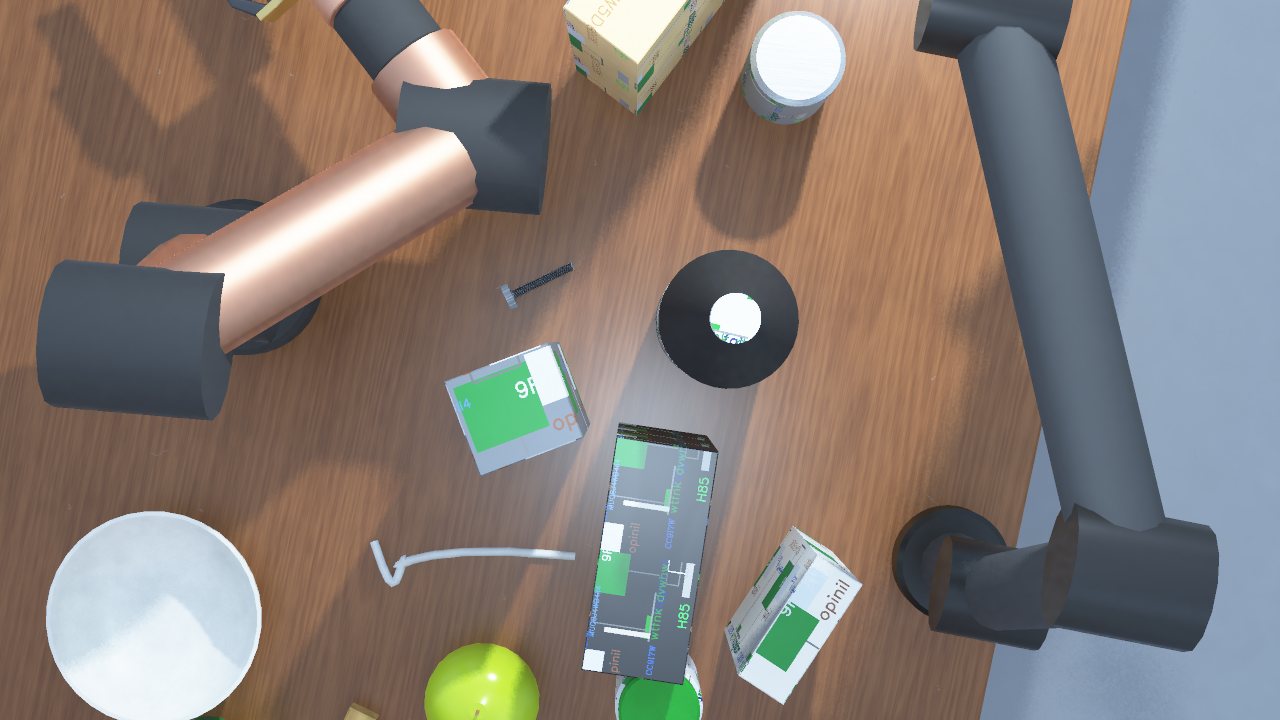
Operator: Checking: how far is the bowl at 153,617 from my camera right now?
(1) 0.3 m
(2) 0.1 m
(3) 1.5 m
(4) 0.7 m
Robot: 3
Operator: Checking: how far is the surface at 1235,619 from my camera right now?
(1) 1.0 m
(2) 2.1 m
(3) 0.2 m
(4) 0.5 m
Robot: 2
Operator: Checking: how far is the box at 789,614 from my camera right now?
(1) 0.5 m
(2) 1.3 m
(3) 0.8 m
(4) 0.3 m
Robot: 2
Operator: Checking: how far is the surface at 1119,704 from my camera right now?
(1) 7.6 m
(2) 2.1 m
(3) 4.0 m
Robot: 2
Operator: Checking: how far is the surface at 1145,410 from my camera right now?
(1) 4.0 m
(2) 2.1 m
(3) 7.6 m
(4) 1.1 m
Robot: 2
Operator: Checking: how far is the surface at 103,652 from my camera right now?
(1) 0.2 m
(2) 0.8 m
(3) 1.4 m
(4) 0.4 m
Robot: 3
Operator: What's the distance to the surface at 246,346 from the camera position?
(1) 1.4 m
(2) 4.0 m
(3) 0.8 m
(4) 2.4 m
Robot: 1
